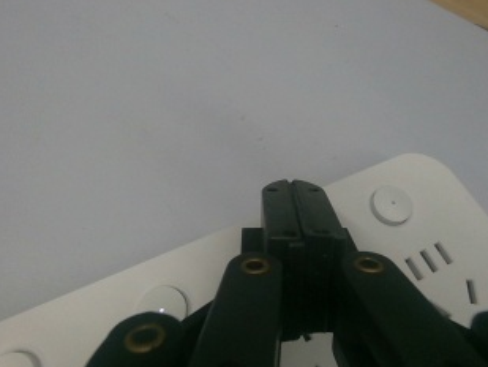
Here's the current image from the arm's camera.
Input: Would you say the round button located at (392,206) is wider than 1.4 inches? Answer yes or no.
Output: no
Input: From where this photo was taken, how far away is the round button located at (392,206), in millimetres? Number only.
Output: 120
